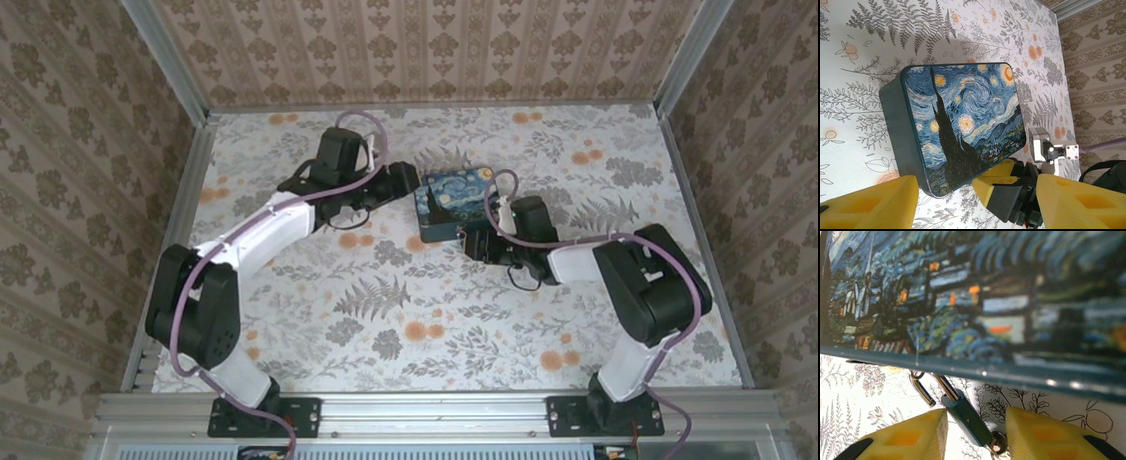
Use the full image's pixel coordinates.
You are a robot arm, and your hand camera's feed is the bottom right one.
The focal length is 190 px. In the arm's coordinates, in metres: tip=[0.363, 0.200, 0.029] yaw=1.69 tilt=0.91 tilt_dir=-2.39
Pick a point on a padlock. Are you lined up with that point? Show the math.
Padlock: at (966, 420)
Going straight down, the gripper lands at: (977, 416)
Error right in the image: about 0.003 m
Error up in the image: about 0.000 m
Image right, in the arm's axes = (cos(yaw), sin(yaw)) = (cos(1.69), sin(1.69)) = (-0.119, 0.993)
Image up, in the arm's axes = (-sin(yaw), cos(yaw)) = (-0.993, -0.119)
Move = error right * image right + error up * image up = 0.003 * (-0.119, 0.993) + 0.000 * (-0.993, -0.119) = (0.000, 0.003) m
New position = tip + move = (0.363, 0.200) + (0.000, 0.003) = (0.363, 0.203) m
Distance to move = sqrt(0.000^2 + 0.003^2) = 0.003 m
Lined up (within 0.02 m)? 0.003 < 0.02, so yes
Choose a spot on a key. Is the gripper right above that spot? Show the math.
Key: at (998, 442)
Going straight down, the gripper lands at: (977, 416)
Error right in the image: about 0.003 m
Error up in the image: about -0.014 m
Image right, in the arm's axes = (cos(yaw), sin(yaw)) = (cos(1.69), sin(1.69)) = (-0.119, 0.993)
Image up, in the arm's axes = (-sin(yaw), cos(yaw)) = (-0.993, -0.119)
Move = error right * image right + error up * image up = 0.003 * (-0.119, 0.993) + (-0.014) * (-0.993, -0.119) = (0.014, 0.005) m
New position = tip + move = (0.363, 0.200) + (0.014, 0.005) = (0.377, 0.205) m
Distance to move = sqrt(0.014^2 + 0.005^2) = 0.015 m
Lined up (within 0.02 m)? 0.015 < 0.02, so yes
